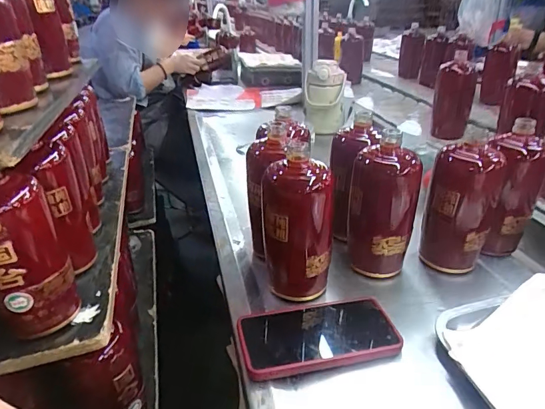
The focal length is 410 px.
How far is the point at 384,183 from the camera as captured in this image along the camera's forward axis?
0.508 meters

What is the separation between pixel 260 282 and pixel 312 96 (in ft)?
2.405

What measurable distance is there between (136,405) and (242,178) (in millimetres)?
920

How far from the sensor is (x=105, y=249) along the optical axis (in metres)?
0.576

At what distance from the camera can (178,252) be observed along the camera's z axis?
193.8 centimetres

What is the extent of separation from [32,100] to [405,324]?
0.490 m

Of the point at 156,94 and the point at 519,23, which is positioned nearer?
the point at 156,94

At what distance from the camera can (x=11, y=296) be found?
39.2cm

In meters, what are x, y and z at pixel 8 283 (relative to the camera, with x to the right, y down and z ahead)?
(-0.248, 0.074, 0.383)

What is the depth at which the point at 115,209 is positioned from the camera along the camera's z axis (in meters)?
0.682

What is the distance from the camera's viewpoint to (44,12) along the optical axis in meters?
0.574

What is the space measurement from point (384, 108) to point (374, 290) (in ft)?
2.870

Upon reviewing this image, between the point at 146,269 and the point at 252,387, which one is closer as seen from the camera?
the point at 252,387

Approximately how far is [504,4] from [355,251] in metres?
1.484

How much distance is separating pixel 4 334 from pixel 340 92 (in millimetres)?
954

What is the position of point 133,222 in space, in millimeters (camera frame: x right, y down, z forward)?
(-361, 46, 1059)

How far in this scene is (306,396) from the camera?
410mm

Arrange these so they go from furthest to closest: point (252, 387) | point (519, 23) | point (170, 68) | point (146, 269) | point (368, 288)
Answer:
point (519, 23) → point (170, 68) → point (146, 269) → point (368, 288) → point (252, 387)

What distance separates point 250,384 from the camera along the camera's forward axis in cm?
39.4

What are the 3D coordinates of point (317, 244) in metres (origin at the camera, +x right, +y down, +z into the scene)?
(0.063, 0.056, 0.569)

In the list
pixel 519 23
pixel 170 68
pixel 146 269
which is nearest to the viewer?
pixel 146 269

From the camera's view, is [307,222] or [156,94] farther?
[156,94]

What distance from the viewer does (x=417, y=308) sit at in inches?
19.71
